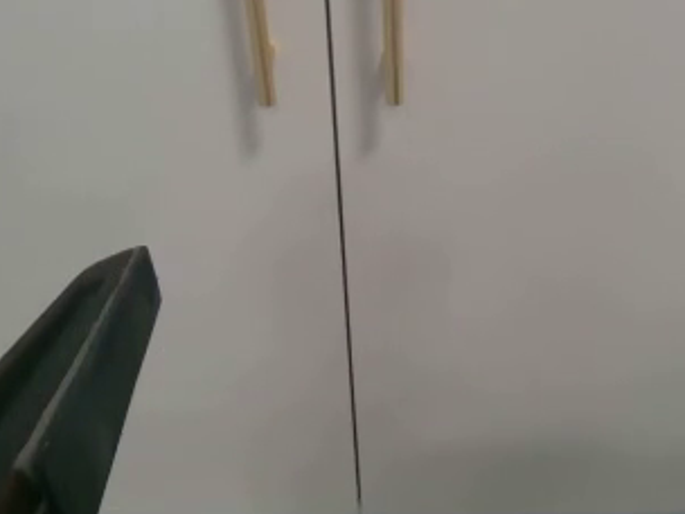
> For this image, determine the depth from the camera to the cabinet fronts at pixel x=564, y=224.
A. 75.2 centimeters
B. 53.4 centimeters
B.
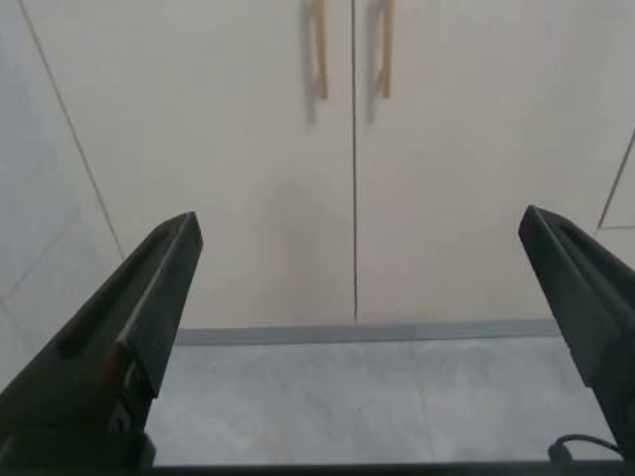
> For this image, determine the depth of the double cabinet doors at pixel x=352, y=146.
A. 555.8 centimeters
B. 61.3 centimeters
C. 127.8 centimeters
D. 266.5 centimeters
B.
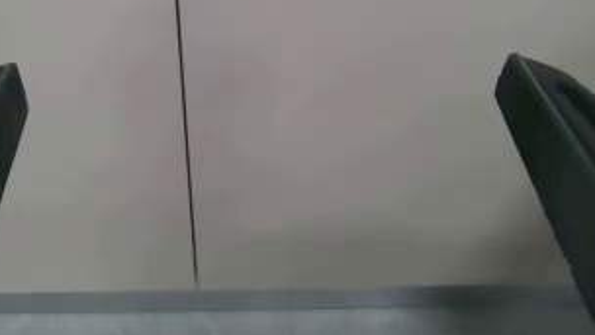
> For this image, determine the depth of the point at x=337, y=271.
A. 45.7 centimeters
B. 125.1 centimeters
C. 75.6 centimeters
C.
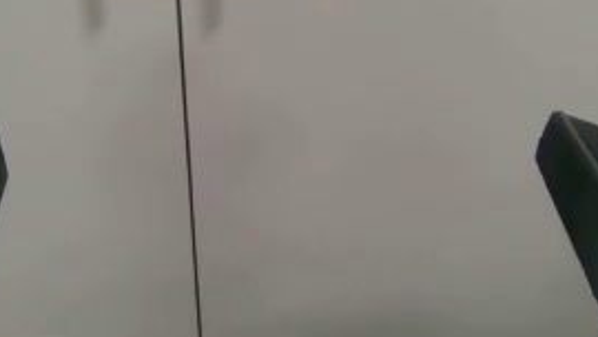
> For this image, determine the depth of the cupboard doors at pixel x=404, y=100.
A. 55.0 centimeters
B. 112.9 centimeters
A.
